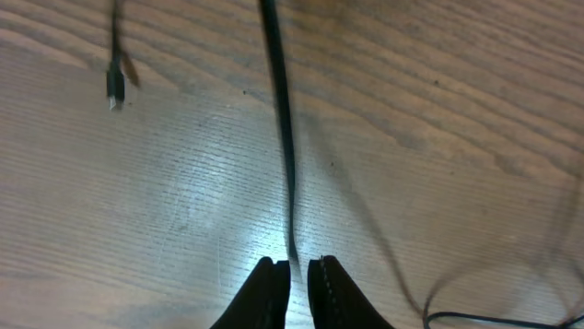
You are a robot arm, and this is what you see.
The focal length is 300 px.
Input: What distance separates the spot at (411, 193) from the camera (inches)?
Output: Approximately 9.3 in.
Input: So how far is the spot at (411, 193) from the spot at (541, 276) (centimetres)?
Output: My estimate is 15.7 cm.
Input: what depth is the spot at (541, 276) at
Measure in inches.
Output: I'd estimate 10.5 in.
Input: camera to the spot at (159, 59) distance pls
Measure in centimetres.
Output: Roughly 19.9 cm from the viewpoint.
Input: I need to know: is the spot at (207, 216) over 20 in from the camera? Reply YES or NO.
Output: NO.
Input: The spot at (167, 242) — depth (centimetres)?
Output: 24.7 cm or so.
